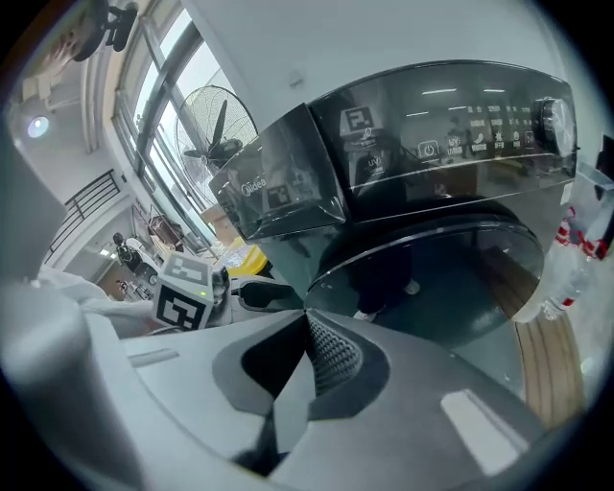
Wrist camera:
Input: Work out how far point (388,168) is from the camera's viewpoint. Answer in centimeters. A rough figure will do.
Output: About 12 cm
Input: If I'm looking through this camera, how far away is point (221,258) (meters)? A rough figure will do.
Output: About 0.74 m
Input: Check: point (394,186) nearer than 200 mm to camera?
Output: Yes
